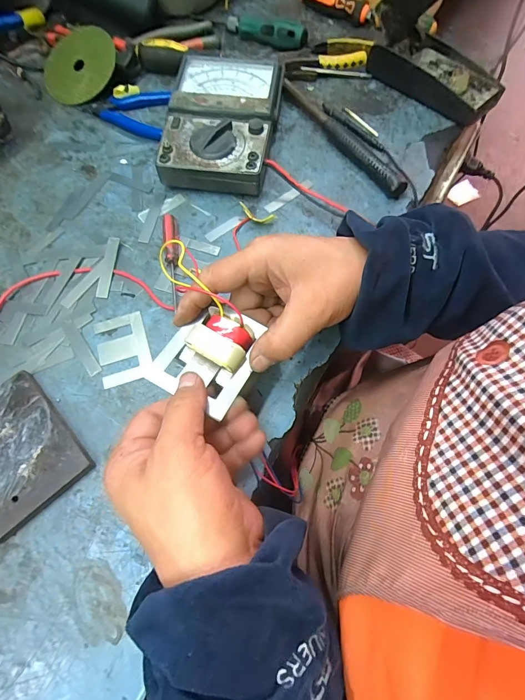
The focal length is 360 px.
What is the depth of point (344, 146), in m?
0.410
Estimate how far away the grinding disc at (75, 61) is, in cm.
46.0
